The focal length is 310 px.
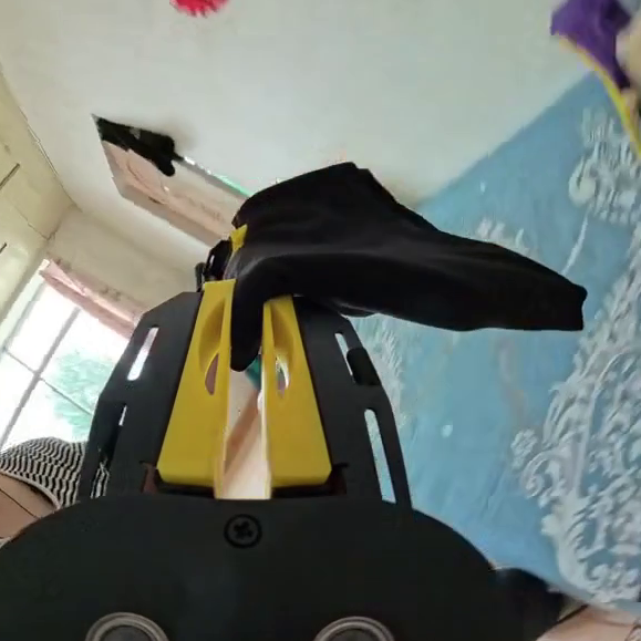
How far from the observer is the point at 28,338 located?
283.3 cm

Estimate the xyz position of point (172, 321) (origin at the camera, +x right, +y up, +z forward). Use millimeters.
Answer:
(-46, -1, 89)

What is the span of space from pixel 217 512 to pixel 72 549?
27mm

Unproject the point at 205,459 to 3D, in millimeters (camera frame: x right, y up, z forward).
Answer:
(-24, -31, 61)

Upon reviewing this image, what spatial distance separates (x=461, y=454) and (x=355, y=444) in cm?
43.5

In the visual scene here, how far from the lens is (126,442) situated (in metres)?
0.06

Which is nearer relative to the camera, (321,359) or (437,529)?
(437,529)

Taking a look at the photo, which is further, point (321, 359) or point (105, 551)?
point (321, 359)

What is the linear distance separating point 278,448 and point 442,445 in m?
0.47

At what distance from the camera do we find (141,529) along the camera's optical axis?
41 mm

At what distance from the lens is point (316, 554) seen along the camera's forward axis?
0.151ft

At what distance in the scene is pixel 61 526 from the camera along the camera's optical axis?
36mm

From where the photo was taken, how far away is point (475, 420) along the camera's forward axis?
16.96 inches

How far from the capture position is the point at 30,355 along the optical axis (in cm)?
285.0

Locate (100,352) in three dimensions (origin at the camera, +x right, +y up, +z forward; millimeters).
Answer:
(-2732, -462, 3242)

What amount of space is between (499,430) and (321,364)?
410 millimetres

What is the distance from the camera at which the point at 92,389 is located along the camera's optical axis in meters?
3.20

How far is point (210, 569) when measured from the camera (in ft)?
0.13

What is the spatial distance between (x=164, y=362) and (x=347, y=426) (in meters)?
0.05
